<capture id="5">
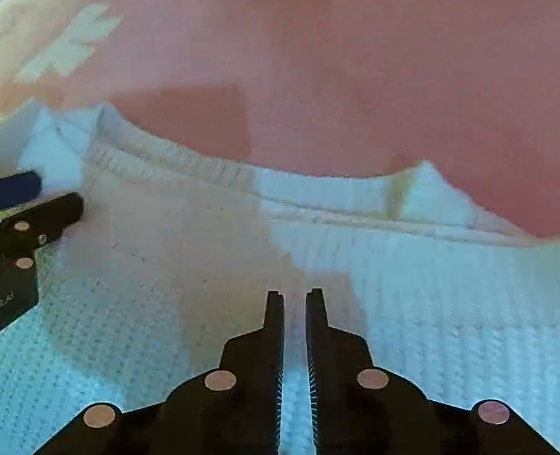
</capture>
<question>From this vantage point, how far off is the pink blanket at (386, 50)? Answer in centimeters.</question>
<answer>20.5</answer>
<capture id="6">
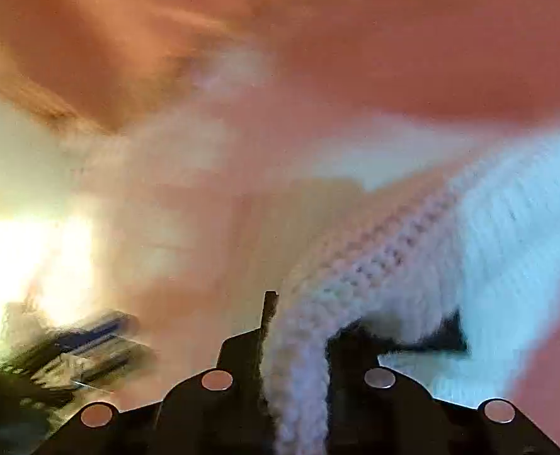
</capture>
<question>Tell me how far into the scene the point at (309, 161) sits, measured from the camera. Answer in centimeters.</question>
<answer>38.0</answer>
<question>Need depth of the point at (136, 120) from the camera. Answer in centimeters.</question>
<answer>67.7</answer>
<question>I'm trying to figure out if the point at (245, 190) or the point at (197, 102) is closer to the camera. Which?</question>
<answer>point at (245, 190)</answer>
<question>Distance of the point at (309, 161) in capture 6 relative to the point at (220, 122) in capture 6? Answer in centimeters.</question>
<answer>19.0</answer>
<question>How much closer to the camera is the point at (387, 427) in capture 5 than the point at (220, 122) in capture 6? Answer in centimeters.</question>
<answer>44.7</answer>
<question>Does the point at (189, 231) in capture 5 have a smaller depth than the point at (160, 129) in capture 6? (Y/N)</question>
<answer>Y</answer>
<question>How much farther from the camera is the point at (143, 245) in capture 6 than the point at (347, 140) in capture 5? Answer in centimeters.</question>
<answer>30.8</answer>
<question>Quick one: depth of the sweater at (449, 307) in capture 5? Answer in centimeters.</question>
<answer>13.7</answer>
